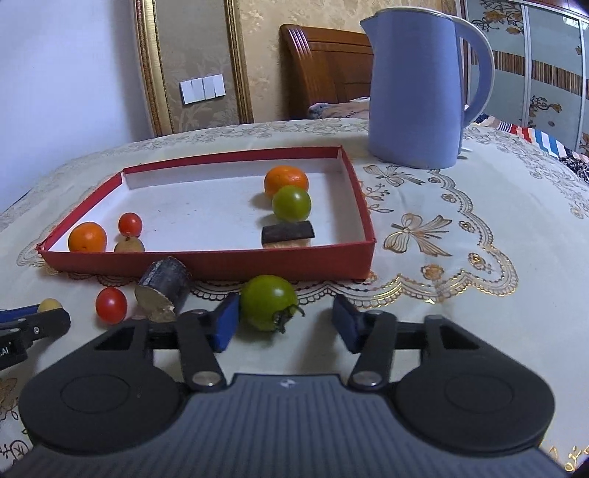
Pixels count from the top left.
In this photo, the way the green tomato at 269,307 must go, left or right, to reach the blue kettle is right.
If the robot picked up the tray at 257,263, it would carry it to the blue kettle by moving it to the right in the frame.
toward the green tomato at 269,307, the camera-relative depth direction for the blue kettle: closer
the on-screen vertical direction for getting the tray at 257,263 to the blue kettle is up
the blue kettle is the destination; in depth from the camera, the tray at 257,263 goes farther
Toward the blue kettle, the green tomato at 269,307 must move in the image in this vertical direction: up.
